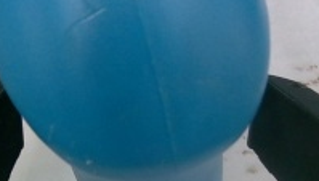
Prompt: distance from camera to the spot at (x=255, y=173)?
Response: 20.0 centimeters

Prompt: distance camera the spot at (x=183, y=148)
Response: 4.8 centimeters

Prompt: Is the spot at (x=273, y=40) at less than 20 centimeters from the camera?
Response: No

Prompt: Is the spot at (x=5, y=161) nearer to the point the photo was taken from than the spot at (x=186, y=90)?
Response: No

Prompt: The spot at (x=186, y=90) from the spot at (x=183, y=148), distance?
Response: 0.8 centimeters

